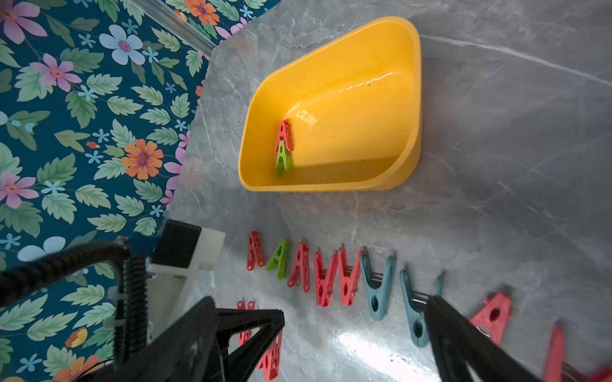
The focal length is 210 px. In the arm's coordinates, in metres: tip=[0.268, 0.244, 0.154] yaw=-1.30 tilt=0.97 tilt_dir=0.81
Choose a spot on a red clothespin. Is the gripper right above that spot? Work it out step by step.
Red clothespin: pixel (300, 268)
Spot straight below the gripper: (406, 286)
Offset right in the picture: about -0.125 m
Offset up in the picture: about 0.013 m
Picture right, in the arm's axes = (cos(yaw), sin(yaw)) = (cos(-1.30), sin(-1.30)) = (0.267, -0.964)
Picture up, in the arm's axes = (-sin(yaw), cos(yaw)) = (0.964, 0.267)
Move = offset right * picture right + offset up * picture up = -0.125 * (0.267, -0.964) + 0.013 * (0.964, 0.267) = (-0.021, 0.124) m
Target = tip + move = (0.268, 0.244) + (-0.021, 0.124) = (0.247, 0.368) m
Length of the move = sqrt((-0.021)^2 + 0.124^2) = 0.126 m
Lined up (within 0.02 m)? 0.126 >= 0.02, so no
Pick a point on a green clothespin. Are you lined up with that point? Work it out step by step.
Green clothespin: pixel (283, 157)
Spot straight below the gripper: (406, 286)
Offset right in the picture: about -0.156 m
Offset up in the picture: about 0.165 m
Picture right, in the arm's axes = (cos(yaw), sin(yaw)) = (cos(-1.30), sin(-1.30)) = (0.267, -0.964)
Picture up, in the arm's axes = (-sin(yaw), cos(yaw)) = (0.964, 0.267)
Move = offset right * picture right + offset up * picture up = -0.156 * (0.267, -0.964) + 0.165 * (0.964, 0.267) = (0.117, 0.194) m
Target = tip + move = (0.268, 0.244) + (0.117, 0.194) = (0.385, 0.438) m
Length of the move = sqrt(0.117^2 + 0.194^2) = 0.227 m
Lined up (within 0.02 m)? 0.227 >= 0.02, so no
